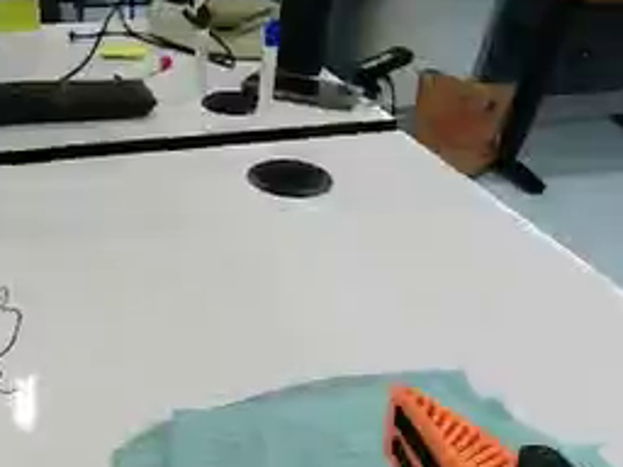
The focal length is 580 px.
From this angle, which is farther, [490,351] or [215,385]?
[490,351]

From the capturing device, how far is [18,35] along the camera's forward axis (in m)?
1.006

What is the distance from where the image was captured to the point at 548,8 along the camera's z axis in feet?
7.920

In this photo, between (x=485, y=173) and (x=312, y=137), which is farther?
(x=485, y=173)

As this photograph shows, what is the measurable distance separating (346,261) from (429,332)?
98mm

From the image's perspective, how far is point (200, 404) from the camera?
35.7 cm

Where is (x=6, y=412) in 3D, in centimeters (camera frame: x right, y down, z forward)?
(-18.5, 11.0, 31.8)

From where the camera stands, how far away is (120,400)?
346 millimetres

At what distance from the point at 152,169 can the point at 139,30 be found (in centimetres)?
57.0

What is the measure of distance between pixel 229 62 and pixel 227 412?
73.5cm

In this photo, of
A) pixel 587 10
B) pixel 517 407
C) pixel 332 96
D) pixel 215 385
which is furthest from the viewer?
pixel 587 10

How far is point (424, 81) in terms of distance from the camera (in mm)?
2553

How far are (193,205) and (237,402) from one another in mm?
258

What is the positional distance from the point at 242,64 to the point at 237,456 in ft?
2.509

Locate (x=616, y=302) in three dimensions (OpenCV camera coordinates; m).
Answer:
(0.230, 0.056, 0.531)

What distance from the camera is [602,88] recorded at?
316.1 centimetres

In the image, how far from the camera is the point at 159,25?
103.7 centimetres

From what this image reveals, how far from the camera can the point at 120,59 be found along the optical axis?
93.1 cm

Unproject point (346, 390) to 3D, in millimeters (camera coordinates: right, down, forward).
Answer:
(20, 99, 380)

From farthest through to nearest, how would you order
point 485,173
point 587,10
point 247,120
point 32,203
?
point 587,10 → point 485,173 → point 247,120 → point 32,203

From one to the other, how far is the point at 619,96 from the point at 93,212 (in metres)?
3.202

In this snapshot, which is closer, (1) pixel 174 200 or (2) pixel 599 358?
(2) pixel 599 358

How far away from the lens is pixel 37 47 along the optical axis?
951mm
